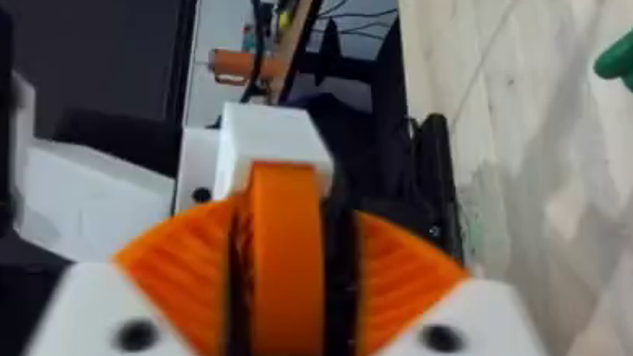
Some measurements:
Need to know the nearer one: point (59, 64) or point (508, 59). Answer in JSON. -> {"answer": "point (508, 59)"}
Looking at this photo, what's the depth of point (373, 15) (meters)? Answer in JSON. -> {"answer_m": 2.690}
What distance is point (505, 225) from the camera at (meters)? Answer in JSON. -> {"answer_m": 0.371}
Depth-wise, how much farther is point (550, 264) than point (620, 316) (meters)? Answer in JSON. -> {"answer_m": 0.053}
